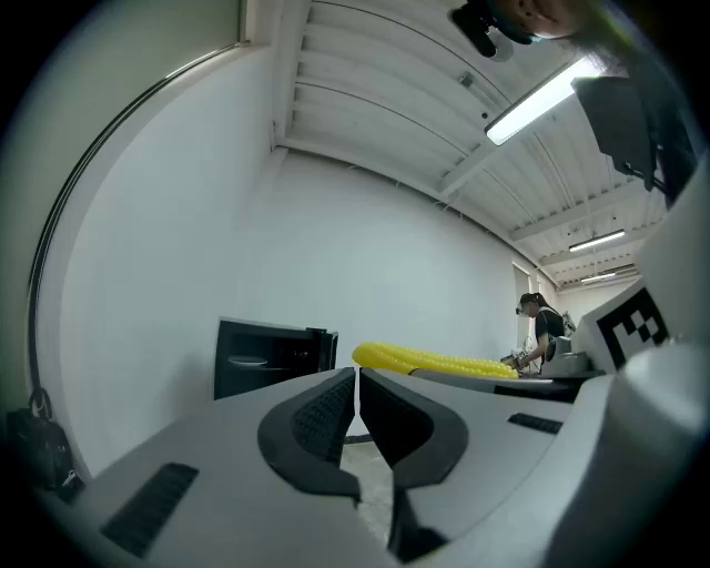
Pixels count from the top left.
Where in the image can you see a fridge? -> x=272, y=356
Of point x=442, y=243 and point x=427, y=345, is the latter farther from the camera? Write 1 for yes and 0 for no. -> 0
